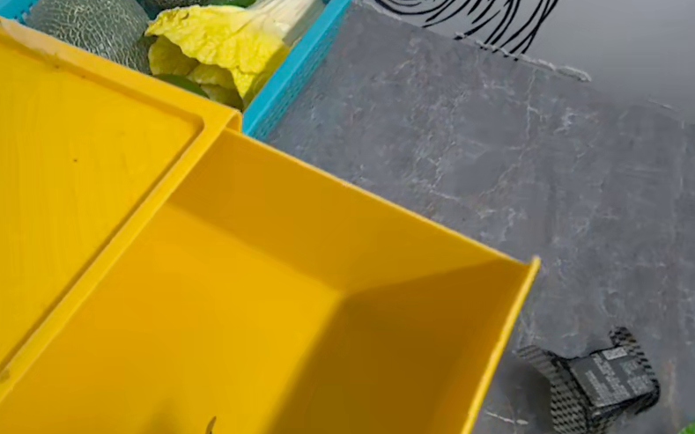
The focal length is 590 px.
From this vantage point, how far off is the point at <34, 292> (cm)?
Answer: 16.7
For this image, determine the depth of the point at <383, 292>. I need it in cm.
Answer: 25.6
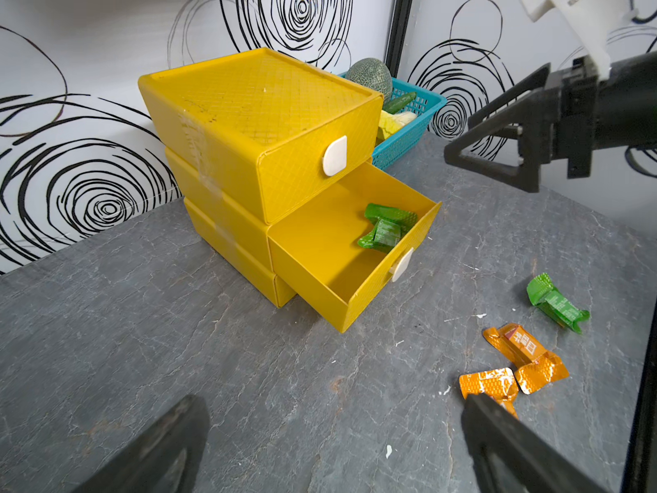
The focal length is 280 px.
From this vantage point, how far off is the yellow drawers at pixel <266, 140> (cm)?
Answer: 24.1
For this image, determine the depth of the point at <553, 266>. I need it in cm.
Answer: 46.8
